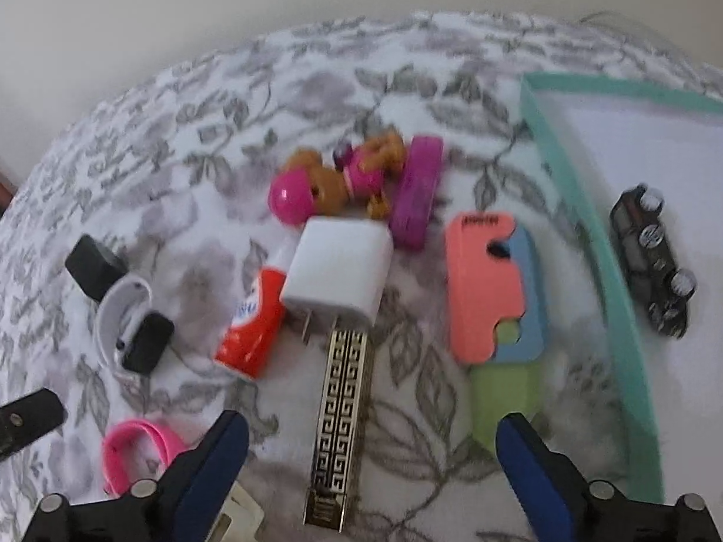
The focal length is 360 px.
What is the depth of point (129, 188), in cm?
27.1
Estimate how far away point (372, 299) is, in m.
0.151
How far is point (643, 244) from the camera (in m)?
0.122
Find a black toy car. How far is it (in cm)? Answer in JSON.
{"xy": [650, 259], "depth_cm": 11.7}
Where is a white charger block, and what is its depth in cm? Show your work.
Pixel: (339, 271)
Opposite edges: (293, 255), (386, 280)
Size in pixels = sqrt((386 - 293)^2 + (280 - 255)^2) = 96 px
Physical size ≈ 4.3 cm
Depth = focal length * physical size / size in pixels = 360 * 4.3 / 96 = 16.1 cm
